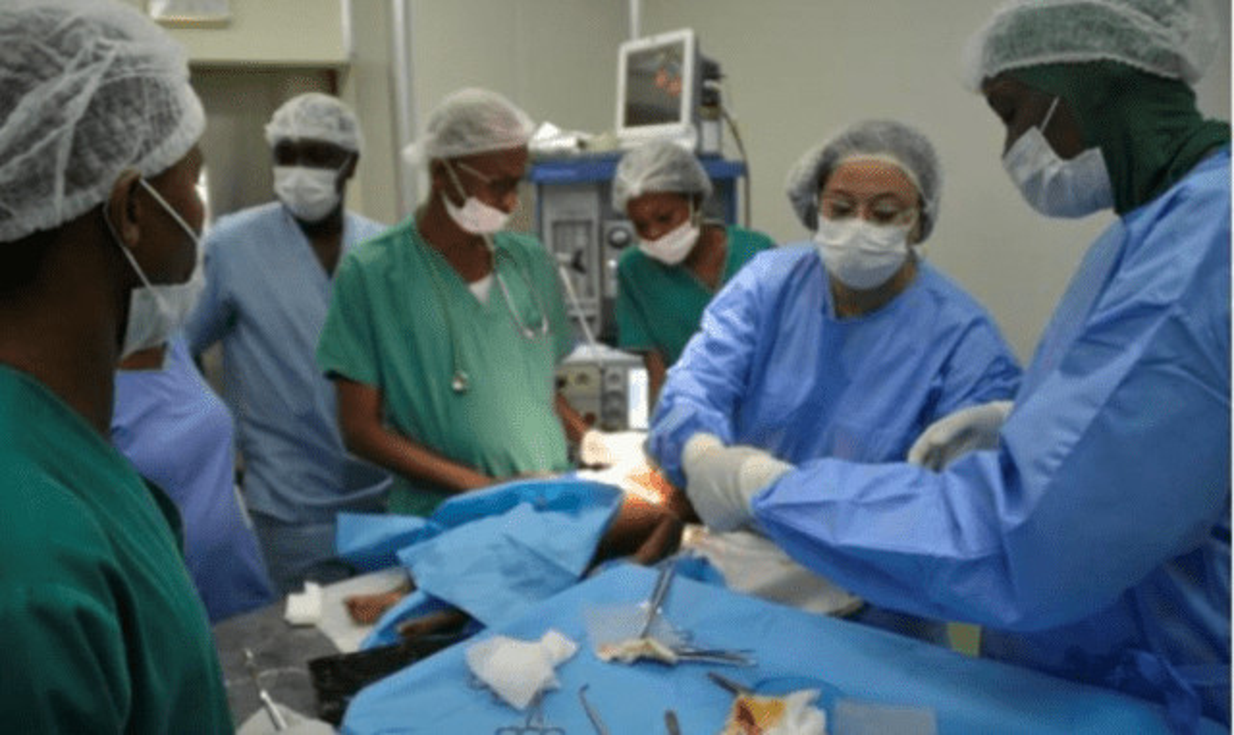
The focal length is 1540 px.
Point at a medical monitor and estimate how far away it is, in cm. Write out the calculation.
Pixel: (658, 89)
Endpoints: (648, 139), (670, 31)
Apparent size = √((670 - 648)² + (139 - 31)²) = 110 px
Actual size ≈ 28.7 cm
Distance = focal length · actual size / apparent size = 1540 · 28.7 / 110 = 401.8 cm
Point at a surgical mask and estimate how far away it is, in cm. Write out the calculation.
Pixel: (159, 298)
Endpoints: (147, 348), (170, 205)
Apparent size = √((170 - 147)² + (348 - 205)²) = 145 px
Actual size ≈ 16.8 cm
Distance = focal length · actual size / apparent size = 1540 · 16.8 / 145 = 178.4 cm
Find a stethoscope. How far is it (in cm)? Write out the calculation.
Pixel: (509, 307)
Endpoints: (450, 386), (523, 269)
Apparent size = √((523 - 450)² + (386 - 269)²) = 138 px
Actual size ≈ 25.3 cm
Distance = focal length · actual size / apparent size = 1540 · 25.3 / 138 = 282.3 cm
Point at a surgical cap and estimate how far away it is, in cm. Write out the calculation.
Pixel: (868, 147)
Endpoints: (789, 174), (938, 159)
Apparent size = √((938 - 789)² + (174 - 159)²) = 150 px
Actual size ≈ 26.6 cm
Distance = focal length · actual size / apparent size = 1540 · 26.6 / 150 = 273.1 cm
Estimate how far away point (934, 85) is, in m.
4.03
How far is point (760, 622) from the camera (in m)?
2.24
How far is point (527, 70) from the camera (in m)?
4.93
